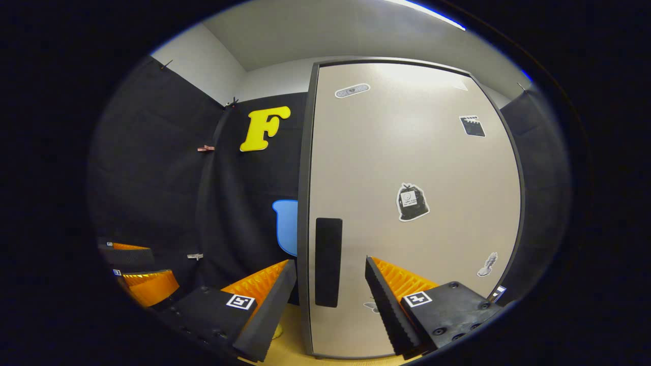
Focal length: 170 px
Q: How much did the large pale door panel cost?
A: The photo can't show what the door panel cost, so I can't tell.
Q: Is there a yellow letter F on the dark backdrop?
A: Yes, a yellow letter F is on the dark backdrop.
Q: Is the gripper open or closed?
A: The gripper is open, with a clear gap between its fingers.
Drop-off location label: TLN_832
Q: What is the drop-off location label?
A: TLN_832
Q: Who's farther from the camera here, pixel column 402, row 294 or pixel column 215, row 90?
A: pixel column 215, row 90
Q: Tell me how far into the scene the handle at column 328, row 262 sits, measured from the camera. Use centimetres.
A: 19.4
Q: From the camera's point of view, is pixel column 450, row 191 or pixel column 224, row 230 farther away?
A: pixel column 224, row 230
